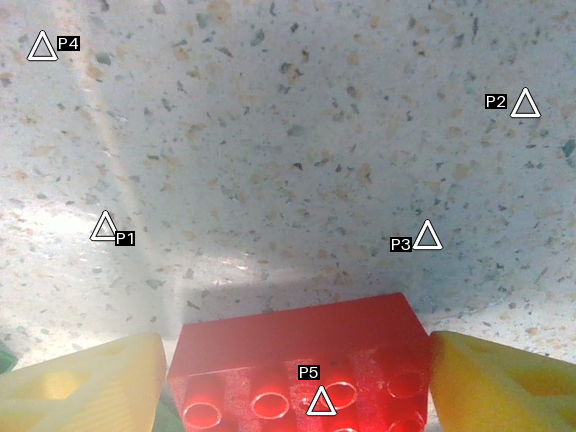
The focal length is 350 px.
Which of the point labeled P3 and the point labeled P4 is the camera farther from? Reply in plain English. In this photo, of the point labeled P3 and the point labeled P4, the more distant one is the point labeled P3.
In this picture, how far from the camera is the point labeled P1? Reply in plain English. The point labeled P1 is at a depth of 8.6 cm.
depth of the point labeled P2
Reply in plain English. Relative to the camera, the point labeled P2 sits at a depth of 8.1 cm.
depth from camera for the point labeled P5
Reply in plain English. The camera is separated from the point labeled P5 by 8.2 cm.
